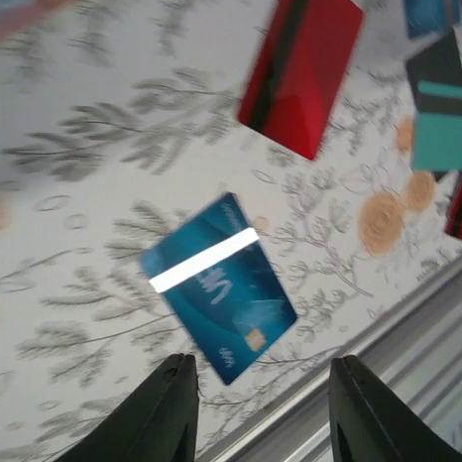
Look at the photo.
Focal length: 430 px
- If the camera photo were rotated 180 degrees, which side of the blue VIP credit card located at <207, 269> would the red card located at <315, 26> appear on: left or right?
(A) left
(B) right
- A
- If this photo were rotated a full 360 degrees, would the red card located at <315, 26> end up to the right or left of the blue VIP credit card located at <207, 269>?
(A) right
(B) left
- A
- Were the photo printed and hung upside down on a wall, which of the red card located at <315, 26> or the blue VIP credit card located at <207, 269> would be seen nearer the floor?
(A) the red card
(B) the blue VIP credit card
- A
